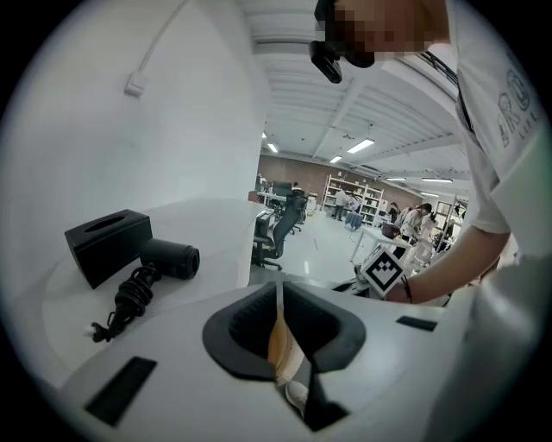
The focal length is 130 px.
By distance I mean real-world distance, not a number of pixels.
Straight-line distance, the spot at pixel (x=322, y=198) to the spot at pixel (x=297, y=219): 3.5m.
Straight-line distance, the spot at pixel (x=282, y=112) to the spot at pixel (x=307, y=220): 3.3m.
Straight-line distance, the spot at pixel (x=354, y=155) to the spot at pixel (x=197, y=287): 5.2m.
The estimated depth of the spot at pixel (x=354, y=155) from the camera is 3.9m.
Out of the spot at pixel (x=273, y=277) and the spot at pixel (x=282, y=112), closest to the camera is the spot at pixel (x=273, y=277).
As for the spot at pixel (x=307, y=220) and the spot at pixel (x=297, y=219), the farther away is the spot at pixel (x=307, y=220).
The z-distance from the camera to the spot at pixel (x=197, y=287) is 0.2m.
